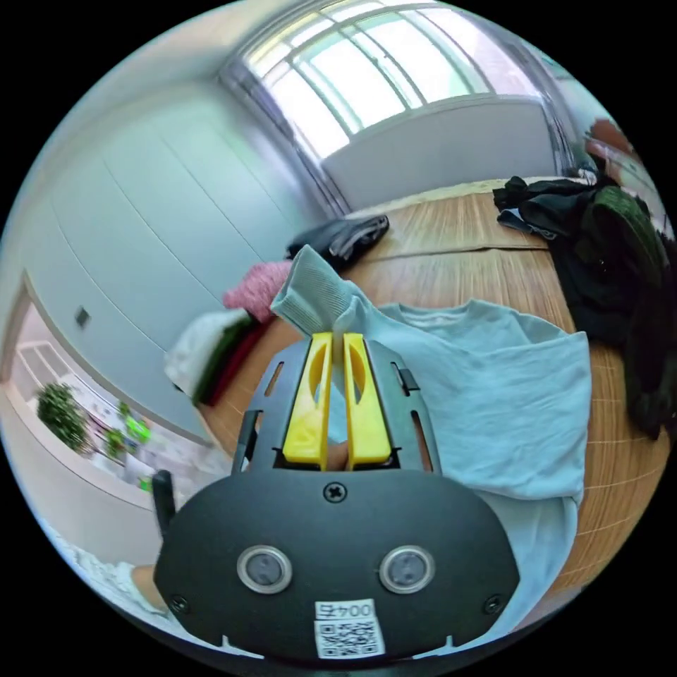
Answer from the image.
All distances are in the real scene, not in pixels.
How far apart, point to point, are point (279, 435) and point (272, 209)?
2042 millimetres

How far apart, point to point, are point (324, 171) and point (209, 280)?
1618 millimetres

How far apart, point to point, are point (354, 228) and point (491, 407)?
692 millimetres

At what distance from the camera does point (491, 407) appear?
204 millimetres

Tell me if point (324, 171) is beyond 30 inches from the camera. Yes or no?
yes

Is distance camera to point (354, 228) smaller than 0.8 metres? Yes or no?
yes

